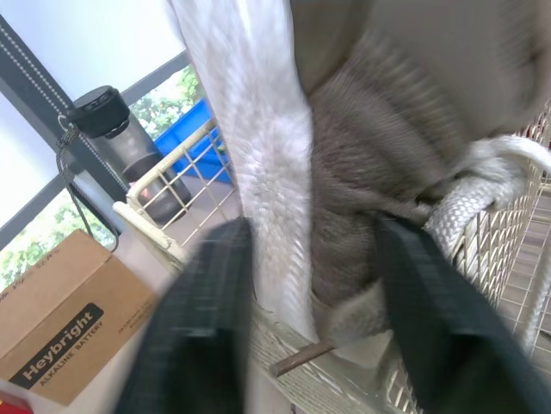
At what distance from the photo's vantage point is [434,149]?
0.272ft

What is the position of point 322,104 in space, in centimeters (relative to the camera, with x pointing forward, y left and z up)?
(8.8, -1.1, 2.7)

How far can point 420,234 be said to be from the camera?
8.1 centimetres

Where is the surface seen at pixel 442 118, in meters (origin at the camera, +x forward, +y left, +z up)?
(0.079, -0.038, 0.021)

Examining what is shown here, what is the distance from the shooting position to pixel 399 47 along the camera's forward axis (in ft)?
0.234

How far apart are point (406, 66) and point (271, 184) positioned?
4.7 cm

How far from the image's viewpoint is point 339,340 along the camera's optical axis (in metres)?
0.111

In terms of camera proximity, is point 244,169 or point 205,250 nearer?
point 205,250

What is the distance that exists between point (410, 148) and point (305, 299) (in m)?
0.058

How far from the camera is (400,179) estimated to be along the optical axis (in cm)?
8.6

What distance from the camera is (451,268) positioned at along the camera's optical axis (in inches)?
2.77

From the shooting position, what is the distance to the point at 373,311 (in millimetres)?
98

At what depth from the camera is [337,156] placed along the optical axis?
88 mm

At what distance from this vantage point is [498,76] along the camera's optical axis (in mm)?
81

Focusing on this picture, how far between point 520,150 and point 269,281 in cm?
8.0

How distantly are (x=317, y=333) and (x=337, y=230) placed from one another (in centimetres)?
4.1

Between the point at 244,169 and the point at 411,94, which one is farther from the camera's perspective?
the point at 244,169

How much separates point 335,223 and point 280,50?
0.155ft

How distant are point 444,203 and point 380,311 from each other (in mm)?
34

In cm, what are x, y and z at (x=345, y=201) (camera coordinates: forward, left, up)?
(9.2, -1.8, 0.2)
